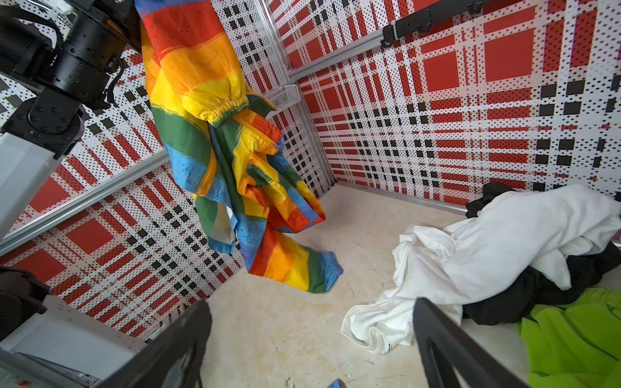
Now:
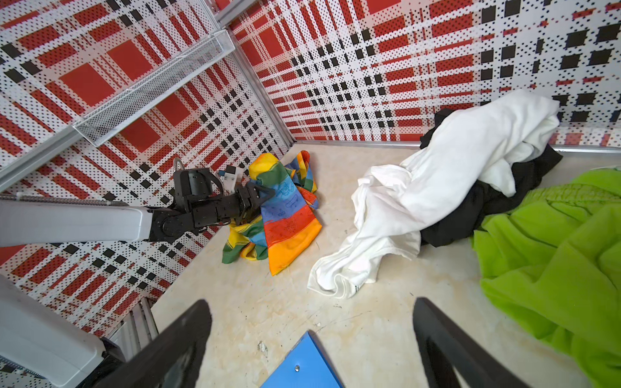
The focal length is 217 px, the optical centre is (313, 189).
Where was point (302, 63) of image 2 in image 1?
[356, 118]
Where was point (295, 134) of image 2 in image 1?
[338, 175]
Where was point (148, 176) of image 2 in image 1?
hidden
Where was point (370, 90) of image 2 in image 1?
[418, 151]
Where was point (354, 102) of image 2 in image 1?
[401, 159]
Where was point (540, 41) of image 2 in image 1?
[602, 140]
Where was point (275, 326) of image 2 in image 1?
[304, 365]
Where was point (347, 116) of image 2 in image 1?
[392, 169]
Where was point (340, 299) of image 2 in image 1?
[372, 354]
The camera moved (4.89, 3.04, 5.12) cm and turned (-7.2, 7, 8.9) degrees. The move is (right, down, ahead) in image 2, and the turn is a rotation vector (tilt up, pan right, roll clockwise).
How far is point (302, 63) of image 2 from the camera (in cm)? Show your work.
In image 1: (356, 118)
Lens distortion: small, but non-square pixels can throw off triangulation
Depth by eye ≈ 66.0 cm
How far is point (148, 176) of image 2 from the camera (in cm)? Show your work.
In image 1: hidden, so can't triangulate
Depth by eye ≈ 64.7 cm
